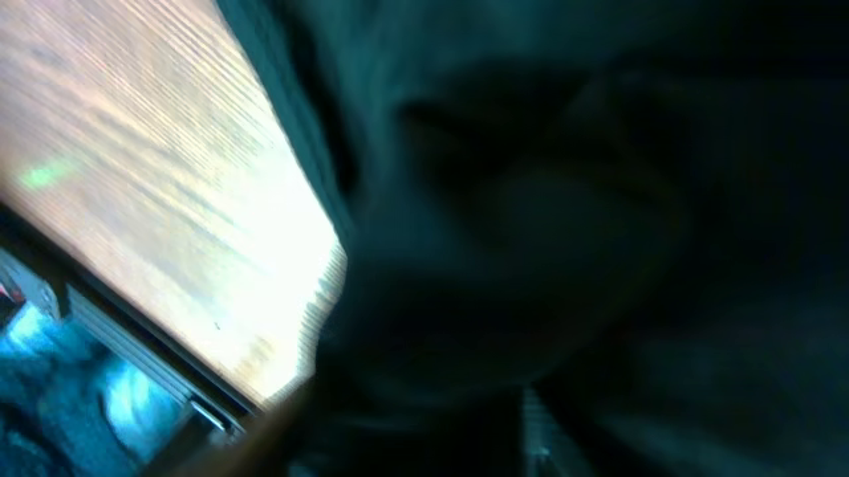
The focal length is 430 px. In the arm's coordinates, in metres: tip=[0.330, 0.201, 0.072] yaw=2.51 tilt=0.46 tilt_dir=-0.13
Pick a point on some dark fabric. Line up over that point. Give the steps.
Dark fabric: at (573, 153)
Where the gripper would land: (507, 220)
Error right in the image ≈ 0.016 m
Error up in the image ≈ 0.030 m
Image right, in the arm's axes = (cos(yaw), sin(yaw)) = (cos(2.51), sin(2.51)) = (-0.807, 0.590)
Image up, in the arm's axes = (-sin(yaw), cos(yaw)) = (-0.590, -0.807)
Move = error right * image right + error up * image up = 0.016 * (-0.807, 0.590) + 0.030 * (-0.590, -0.807) = (-0.031, -0.015) m
New position = tip + move = (0.330, 0.201) + (-0.031, -0.015) = (0.299, 0.186) m
Distance to move = sqrt((-0.031)^2 + (-0.015)^2) = 0.034 m
Already lined up (within 0.02 m)? 0.034 >= 0.02, so no
